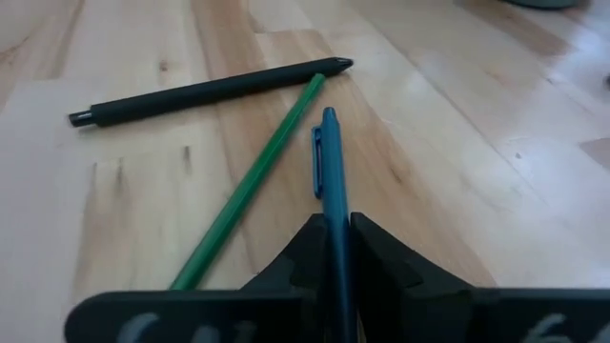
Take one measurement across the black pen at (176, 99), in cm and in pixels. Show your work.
True span ≈ 13.2 cm
Opposite edges: (70, 121), (352, 64)
Apparent span = √((352 − 70)² + (121 − 64)²) = 288 px
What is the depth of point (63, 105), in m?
0.135
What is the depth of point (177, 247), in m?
0.099
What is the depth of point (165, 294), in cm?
3.5
